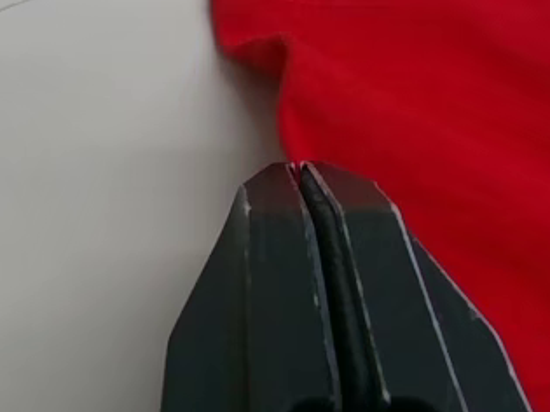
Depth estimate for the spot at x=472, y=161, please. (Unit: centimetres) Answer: 12.0 cm
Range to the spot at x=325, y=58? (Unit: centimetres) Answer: 12.6 cm
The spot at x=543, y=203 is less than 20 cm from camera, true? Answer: yes
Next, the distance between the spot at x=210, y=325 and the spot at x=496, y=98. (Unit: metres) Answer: 0.090 m
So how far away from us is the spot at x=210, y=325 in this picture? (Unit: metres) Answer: 0.064 m
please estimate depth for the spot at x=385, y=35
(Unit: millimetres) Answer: 134 mm
